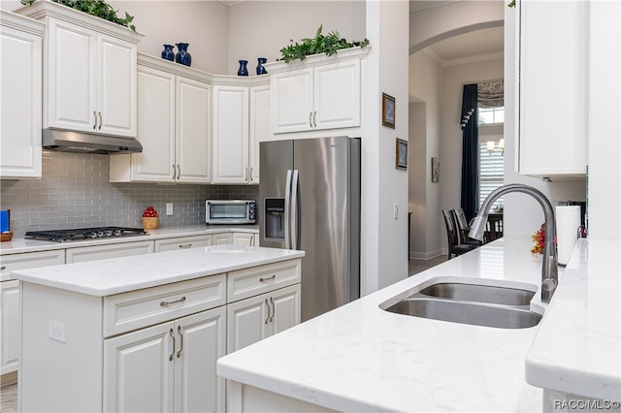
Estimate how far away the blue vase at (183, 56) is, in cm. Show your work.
Edges: (183, 42), (183, 65)
Physical span ≈ 23.1 cm
Span in pixels = 65 - 42 = 23 px
Focal length ≈ 460 px
Depth = focal length * physical span / span in pixels = 460 * 23.1 / 23 = 462.0 cm
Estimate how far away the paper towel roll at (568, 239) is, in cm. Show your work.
Edges: (566, 205), (566, 265)
Physical span ≈ 28.2 cm
Span in pixels = 265 - 205 = 60 px
Depth = focal length * physical span / span in pixels = 460 * 28.2 / 60 = 216.2 cm
